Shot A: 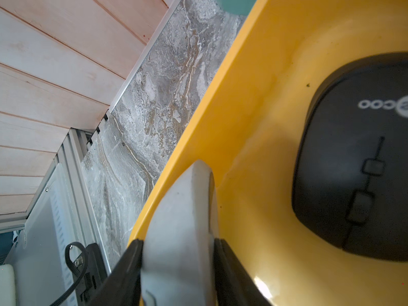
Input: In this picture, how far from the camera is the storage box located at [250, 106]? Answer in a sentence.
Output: It's about 13.0 centimeters away.
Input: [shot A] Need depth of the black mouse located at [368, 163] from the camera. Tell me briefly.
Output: Roughly 9.3 centimeters.
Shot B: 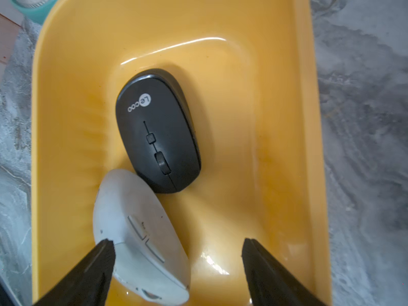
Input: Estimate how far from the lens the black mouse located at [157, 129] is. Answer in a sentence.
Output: The depth is 13.0 centimeters.
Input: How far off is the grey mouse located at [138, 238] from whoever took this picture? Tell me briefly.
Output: Roughly 10.5 centimeters from the viewpoint.
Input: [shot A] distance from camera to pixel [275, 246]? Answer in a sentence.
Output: That's 13.0 centimeters.
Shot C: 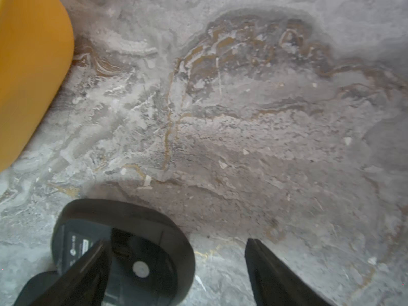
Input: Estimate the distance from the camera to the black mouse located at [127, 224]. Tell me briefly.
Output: Around 9.6 centimeters.
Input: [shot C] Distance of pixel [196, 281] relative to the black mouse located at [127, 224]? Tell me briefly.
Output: Approximately 7.6 centimeters.
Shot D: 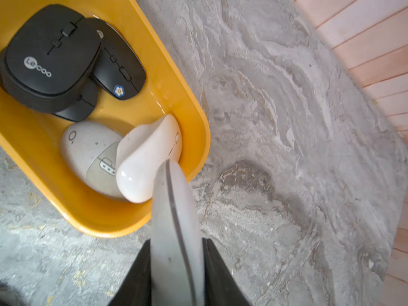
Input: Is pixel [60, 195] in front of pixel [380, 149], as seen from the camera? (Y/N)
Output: Y.
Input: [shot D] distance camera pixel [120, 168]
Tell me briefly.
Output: 15.8 centimeters.
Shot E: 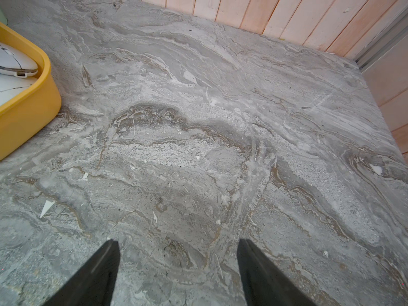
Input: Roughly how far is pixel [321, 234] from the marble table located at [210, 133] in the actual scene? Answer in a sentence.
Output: They're about 20.1 centimeters apart.
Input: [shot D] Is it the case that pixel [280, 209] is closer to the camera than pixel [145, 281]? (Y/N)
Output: N.
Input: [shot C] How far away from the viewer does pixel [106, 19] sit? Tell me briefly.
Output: Maybe 12.0 centimeters.
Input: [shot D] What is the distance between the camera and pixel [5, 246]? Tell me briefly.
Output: About 15.5 centimeters from the camera.
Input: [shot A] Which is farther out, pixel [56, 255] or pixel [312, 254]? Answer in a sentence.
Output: That would be pixel [56, 255].
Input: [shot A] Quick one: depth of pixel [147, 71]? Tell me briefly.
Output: 22.1 centimeters from the camera.
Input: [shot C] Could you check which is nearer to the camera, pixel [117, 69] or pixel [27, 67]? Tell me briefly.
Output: Pixel [27, 67], it seems.
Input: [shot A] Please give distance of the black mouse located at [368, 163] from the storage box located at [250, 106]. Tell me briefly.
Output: Looks like 6.8 centimeters.
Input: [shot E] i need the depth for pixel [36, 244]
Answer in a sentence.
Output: I'd say 15.8 centimeters.
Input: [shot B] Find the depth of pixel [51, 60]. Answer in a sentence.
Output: That's 11.7 centimeters.
